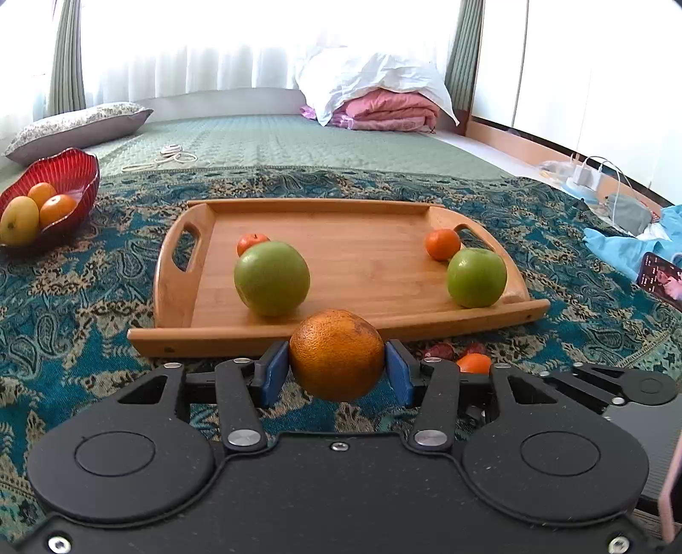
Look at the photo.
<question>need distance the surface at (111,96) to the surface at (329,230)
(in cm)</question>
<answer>163.6 centimetres.</answer>
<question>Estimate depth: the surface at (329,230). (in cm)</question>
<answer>39.2 centimetres.</answer>
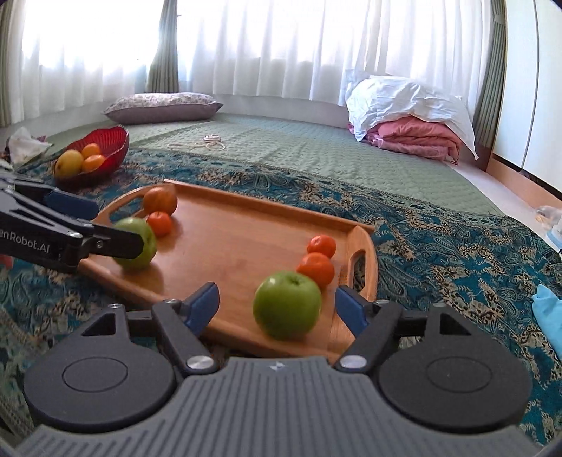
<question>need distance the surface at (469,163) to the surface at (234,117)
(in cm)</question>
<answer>151.1 centimetres.</answer>
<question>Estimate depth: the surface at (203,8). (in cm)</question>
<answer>131.0 centimetres.</answer>
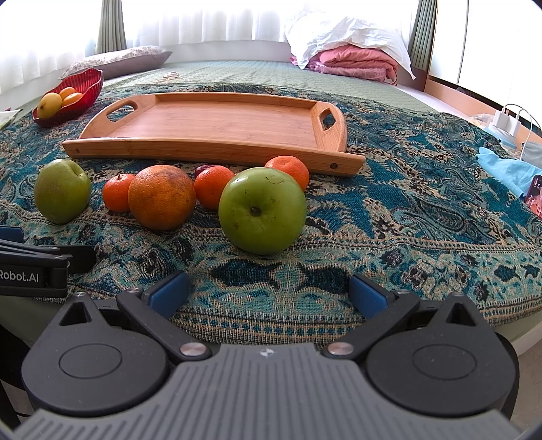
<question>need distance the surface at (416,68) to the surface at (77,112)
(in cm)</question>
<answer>186.5 centimetres.</answer>
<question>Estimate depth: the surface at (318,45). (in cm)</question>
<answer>112.6 centimetres.</answer>
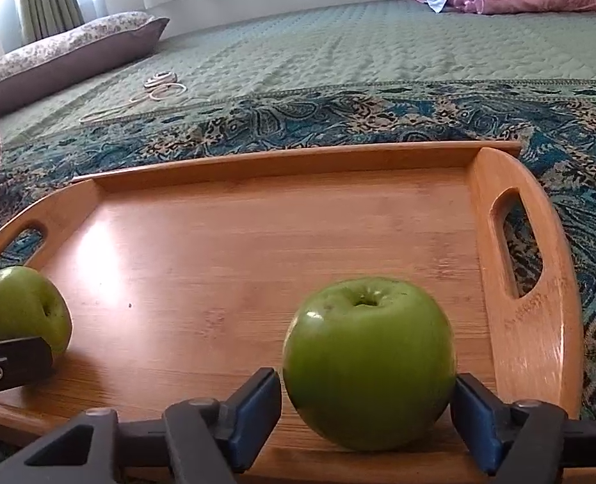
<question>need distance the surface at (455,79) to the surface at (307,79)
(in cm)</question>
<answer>21.7 centimetres.</answer>
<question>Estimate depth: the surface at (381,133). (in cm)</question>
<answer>41.5 centimetres.</answer>
